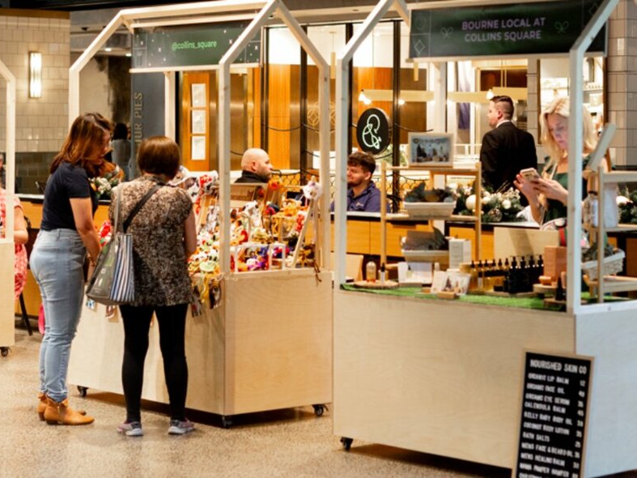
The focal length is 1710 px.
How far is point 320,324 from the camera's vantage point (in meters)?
9.40

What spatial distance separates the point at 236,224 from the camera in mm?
9566

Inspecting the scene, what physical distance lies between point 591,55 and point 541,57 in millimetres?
297

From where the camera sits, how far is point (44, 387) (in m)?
9.00

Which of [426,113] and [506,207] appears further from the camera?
[426,113]

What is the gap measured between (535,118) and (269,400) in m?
7.53

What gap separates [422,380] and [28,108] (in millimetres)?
13731

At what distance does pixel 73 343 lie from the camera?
10175mm

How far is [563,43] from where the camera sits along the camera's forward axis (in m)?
7.34

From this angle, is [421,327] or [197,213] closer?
[421,327]

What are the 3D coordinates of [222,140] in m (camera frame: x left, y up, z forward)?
(0.50, 0.51, 8.88)

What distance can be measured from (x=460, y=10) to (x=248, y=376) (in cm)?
235

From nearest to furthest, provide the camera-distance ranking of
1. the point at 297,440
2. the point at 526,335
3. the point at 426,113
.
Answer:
the point at 526,335 < the point at 297,440 < the point at 426,113

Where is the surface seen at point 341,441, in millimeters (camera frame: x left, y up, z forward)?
(-113, -1008, 8496)

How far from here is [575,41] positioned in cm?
726

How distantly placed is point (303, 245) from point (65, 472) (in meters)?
2.30

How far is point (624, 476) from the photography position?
765 centimetres

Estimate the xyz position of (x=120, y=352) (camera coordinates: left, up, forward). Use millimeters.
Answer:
(1128, -647, 9712)

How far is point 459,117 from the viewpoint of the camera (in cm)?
1922

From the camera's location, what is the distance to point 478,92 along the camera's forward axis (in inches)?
652

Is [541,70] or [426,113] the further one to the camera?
[426,113]

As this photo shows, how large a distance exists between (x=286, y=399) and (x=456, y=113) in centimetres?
1033

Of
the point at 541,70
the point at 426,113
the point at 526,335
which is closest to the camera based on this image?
the point at 526,335
